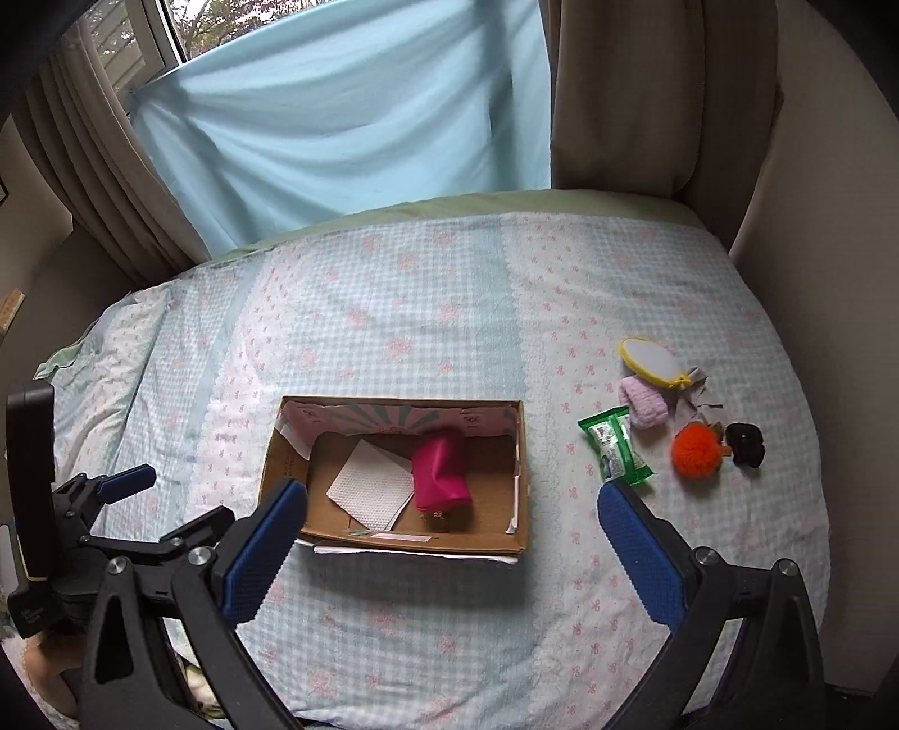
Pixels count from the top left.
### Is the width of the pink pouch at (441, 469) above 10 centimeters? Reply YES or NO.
NO

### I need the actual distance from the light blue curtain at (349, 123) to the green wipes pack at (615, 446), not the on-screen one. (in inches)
39.6 inches

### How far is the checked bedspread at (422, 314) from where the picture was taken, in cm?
58.7 centimeters

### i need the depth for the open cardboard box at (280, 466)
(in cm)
41.1 centimeters

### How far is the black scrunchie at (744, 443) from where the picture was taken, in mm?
358 millimeters

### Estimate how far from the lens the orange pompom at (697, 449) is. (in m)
0.356 meters

